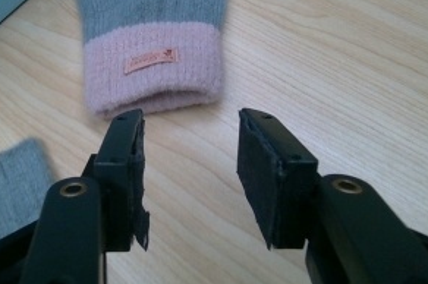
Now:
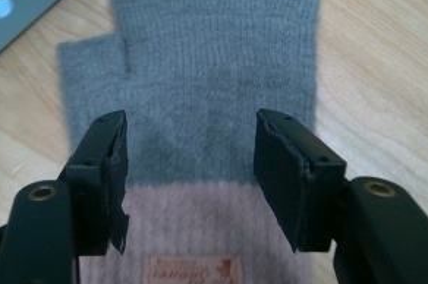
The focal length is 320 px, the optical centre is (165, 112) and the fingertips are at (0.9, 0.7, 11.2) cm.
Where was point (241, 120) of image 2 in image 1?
out of view
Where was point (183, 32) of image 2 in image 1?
out of view
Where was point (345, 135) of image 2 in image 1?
[248, 7]
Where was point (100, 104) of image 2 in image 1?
[99, 1]
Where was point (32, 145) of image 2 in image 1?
[60, 32]
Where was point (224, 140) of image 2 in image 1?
[170, 6]
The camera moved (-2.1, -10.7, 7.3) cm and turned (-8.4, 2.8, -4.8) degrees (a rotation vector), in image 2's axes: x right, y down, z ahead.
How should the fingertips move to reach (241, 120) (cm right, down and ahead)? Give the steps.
Same point in image 1: out of view, so can't triangulate
Estimated depth: about 13.0 cm
Right of the camera = (x - centre x) * depth / focal length = (241 - 165) * 13.0 / 320 = 3.1 cm
Down from the camera = (y - centre y) * depth / focal length = (120 - 112) * 13.0 / 320 = 0.3 cm
Offset = (right, down, depth) - fingertips = (3.1, 0.3, 13.0) - (0.9, 0.7, 11.2) = (2.2, -0.4, 1.8) cm
Between the fingers? no
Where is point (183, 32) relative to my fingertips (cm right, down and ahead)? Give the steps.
Same point in image 1: out of view, so can't triangulate
Estimated depth: about 14.2 cm
Right of the camera = (x - centre x) * depth / focal length = (183 - 165) * 14.2 / 320 = 0.8 cm
Down from the camera = (y - centre y) * depth / focal length = (32 - 112) * 14.2 / 320 = -3.5 cm
Offset = (right, down, depth) - fingertips = (0.8, -3.5, 14.2) - (0.9, 0.7, 11.2) = (-0.1, -4.2, 3.0) cm
Between the fingers? no
